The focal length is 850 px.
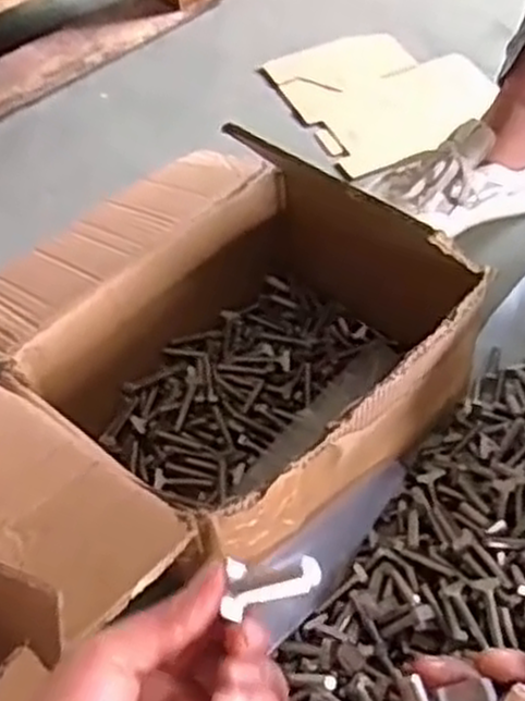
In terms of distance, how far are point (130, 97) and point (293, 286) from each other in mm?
464

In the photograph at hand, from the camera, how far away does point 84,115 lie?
3.852 ft

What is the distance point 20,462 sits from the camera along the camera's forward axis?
624mm

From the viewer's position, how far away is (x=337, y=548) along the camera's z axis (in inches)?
27.19

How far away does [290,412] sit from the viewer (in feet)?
2.601

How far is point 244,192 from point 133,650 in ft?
1.859

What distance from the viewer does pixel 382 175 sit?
98.4cm

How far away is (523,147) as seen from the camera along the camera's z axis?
920 mm

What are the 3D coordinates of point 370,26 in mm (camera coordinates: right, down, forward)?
(168, -501, 1317)

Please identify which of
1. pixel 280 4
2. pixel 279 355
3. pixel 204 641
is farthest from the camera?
pixel 280 4

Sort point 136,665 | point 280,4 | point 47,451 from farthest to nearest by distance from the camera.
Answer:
point 280,4
point 47,451
point 136,665

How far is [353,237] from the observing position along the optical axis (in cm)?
86.5

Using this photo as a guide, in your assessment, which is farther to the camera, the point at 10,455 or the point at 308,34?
the point at 308,34

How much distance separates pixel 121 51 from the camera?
121.3 centimetres

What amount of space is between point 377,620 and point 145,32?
0.918 meters

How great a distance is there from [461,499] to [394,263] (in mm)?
260

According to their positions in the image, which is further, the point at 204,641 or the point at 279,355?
the point at 279,355

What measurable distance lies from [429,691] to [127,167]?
968 mm

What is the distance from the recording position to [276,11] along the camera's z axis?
4.248 ft

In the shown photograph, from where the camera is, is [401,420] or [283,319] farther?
[283,319]

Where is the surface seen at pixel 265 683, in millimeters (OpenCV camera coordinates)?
(1, 122, 310)

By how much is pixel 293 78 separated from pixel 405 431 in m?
0.634

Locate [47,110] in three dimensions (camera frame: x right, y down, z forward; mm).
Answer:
(-289, -324, 1165)
